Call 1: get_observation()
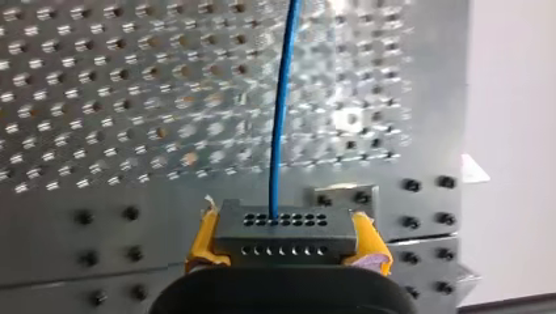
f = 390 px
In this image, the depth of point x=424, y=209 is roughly 0.316 meters.
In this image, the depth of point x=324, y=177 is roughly 0.299 meters.
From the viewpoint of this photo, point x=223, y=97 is 0.277 meters away.
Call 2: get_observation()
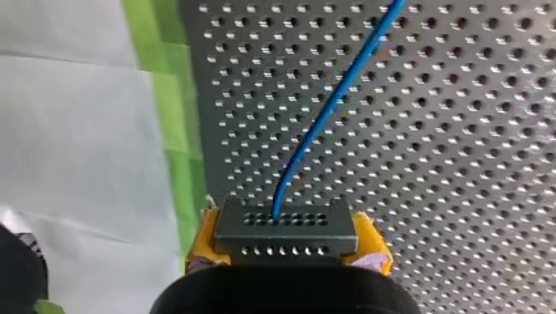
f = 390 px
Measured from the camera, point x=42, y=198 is 0.527 meters away.
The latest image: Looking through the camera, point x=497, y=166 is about 0.326 meters away.
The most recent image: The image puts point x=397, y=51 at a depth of 0.300 meters.
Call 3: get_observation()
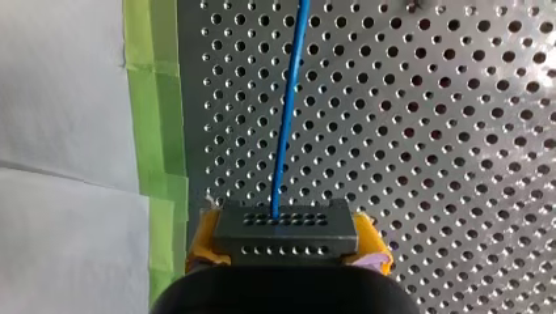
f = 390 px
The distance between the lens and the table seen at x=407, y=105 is 0.308 meters.
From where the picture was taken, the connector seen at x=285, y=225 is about 0.116 meters away.
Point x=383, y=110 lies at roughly 0.313 meters from the camera.
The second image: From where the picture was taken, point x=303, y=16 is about 0.299 meters away.
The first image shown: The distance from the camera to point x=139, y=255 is 0.286 meters.
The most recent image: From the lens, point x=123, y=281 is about 0.436 meters away.
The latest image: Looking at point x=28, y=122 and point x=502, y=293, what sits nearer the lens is point x=502, y=293.
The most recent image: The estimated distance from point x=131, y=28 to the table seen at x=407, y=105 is 0.238 meters.
